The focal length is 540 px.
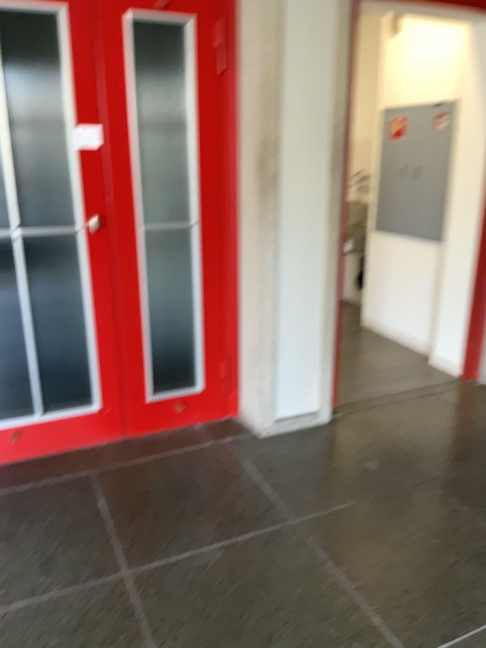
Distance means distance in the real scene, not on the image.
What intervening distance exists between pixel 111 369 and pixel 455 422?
1835 millimetres

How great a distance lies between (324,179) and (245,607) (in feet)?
5.98

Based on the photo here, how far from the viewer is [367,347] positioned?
4.07 metres

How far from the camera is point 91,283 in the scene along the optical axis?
8.15 ft

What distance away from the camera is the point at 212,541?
6.68 feet

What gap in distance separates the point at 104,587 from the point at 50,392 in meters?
1.04

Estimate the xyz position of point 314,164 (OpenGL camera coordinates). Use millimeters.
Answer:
(327, 737, -2541)

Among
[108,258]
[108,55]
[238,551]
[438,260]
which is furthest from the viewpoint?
[438,260]

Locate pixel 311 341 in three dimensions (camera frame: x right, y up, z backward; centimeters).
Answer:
(35, -10, -282)

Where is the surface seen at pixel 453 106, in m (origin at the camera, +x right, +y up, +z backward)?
(1.33, 1.37, -3.44)

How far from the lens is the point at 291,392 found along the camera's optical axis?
285cm

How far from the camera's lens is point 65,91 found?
2.23 metres

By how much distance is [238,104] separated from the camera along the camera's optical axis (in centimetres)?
247

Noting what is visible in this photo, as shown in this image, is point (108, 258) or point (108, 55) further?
point (108, 258)

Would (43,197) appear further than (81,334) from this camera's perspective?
No

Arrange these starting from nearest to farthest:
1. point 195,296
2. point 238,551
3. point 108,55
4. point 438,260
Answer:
point 238,551 < point 108,55 < point 195,296 < point 438,260

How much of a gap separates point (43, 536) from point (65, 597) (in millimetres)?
342

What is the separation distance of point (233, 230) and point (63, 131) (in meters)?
0.88

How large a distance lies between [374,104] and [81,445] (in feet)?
12.1

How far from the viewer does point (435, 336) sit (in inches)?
148

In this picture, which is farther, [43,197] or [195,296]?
[195,296]

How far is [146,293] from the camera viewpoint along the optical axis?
260cm

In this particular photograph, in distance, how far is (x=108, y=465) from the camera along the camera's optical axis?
8.29 feet
